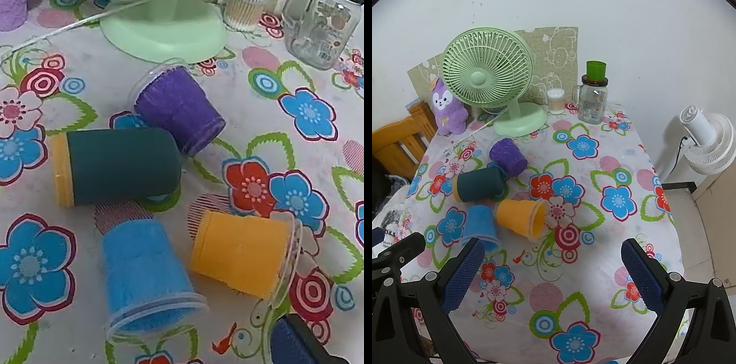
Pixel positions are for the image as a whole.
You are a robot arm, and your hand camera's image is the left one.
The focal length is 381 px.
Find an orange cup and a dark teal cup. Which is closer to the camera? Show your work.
Orange cup: pixel (244, 252), depth ≈ 28.1 cm
Dark teal cup: pixel (115, 167), depth ≈ 31.3 cm
Comparison: 28.1 < 31.3
Closer to the camera: orange cup
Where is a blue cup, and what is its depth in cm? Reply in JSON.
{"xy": [146, 276], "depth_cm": 25.9}
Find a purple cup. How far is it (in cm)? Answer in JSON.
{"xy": [179, 105], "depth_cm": 34.6}
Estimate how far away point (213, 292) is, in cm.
32.1
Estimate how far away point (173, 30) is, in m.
0.46
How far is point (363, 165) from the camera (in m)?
0.41
